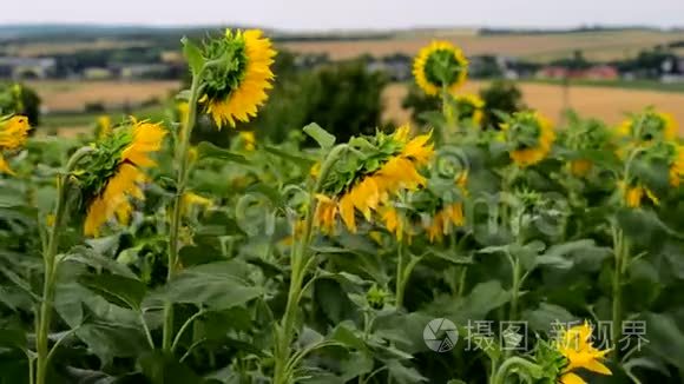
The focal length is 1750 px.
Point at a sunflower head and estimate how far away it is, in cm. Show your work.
Pixel: (117, 172)
Endpoints: (85, 233), (145, 121)
Size in the image = sqrt((145 - 85)^2 + (233 - 121)^2) = 127 px
Actual size: about 24.1 cm
Distance = focal length * actual size / size in the image = 1750 * 24.1 / 127 = 332.1 cm
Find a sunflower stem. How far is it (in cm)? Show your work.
Pixel: (178, 199)
Endpoints: (164, 348), (192, 74)
Size in the image = sqrt((192 - 164)^2 + (348 - 74)^2) = 275 px
Actual size: about 54.1 cm
Distance = focal length * actual size / size in the image = 1750 * 54.1 / 275 = 344.3 cm
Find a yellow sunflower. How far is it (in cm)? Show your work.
Pixel: (379, 183)
Endpoints: (320, 226), (431, 144)
Size in the image = sqrt((431 - 320)^2 + (226 - 144)^2) = 138 px
Actual size: about 26.3 cm
Distance = focal length * actual size / size in the image = 1750 * 26.3 / 138 = 333.5 cm
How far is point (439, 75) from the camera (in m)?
4.854
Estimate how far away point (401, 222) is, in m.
3.907
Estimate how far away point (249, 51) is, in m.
3.431
